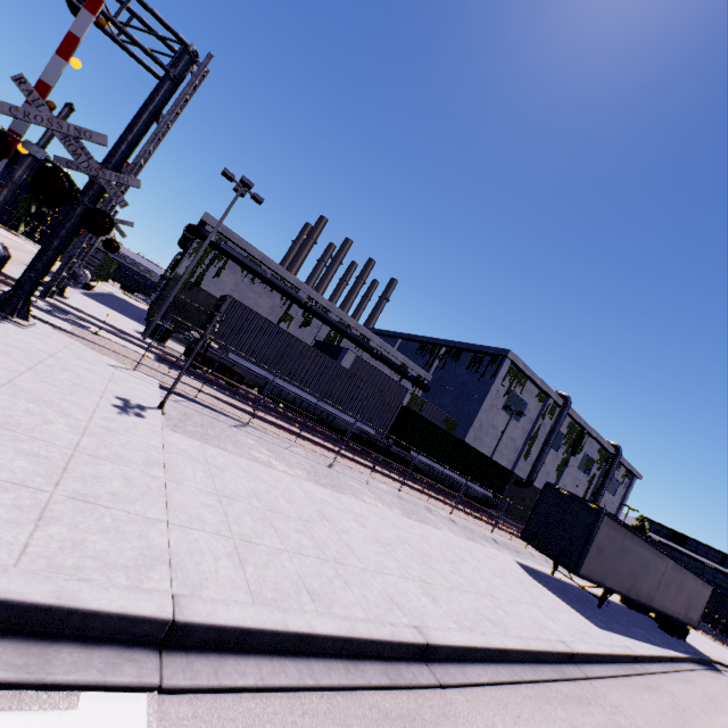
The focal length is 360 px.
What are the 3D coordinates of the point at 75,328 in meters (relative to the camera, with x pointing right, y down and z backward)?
(-10.06, -1.25, -12.70)

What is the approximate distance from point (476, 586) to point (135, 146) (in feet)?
48.3

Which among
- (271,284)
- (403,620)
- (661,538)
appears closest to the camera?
(403,620)

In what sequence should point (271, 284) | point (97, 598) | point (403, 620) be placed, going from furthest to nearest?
point (271, 284), point (403, 620), point (97, 598)

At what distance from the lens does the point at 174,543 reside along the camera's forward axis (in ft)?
13.8

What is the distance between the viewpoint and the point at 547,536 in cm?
1551

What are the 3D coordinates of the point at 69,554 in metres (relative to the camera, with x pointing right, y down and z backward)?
(-2.63, 1.71, -3.26)

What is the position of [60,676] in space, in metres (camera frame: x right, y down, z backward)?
(-2.08, 2.14, -2.50)

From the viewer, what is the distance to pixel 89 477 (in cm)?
457

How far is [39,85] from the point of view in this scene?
26.0 ft

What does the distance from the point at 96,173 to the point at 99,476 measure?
28.2 feet

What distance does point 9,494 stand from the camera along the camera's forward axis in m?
3.56

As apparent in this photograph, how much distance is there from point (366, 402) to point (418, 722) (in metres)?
18.4

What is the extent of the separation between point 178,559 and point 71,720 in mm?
1631

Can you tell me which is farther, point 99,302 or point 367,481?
point 99,302

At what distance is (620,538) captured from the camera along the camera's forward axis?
1538cm

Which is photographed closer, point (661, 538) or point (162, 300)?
point (162, 300)

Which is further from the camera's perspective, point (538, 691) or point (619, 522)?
point (619, 522)

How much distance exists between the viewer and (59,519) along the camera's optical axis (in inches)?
142

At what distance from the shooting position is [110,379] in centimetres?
912

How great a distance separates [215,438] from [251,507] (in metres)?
4.60

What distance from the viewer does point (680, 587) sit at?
19328 millimetres

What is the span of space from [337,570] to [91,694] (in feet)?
12.0
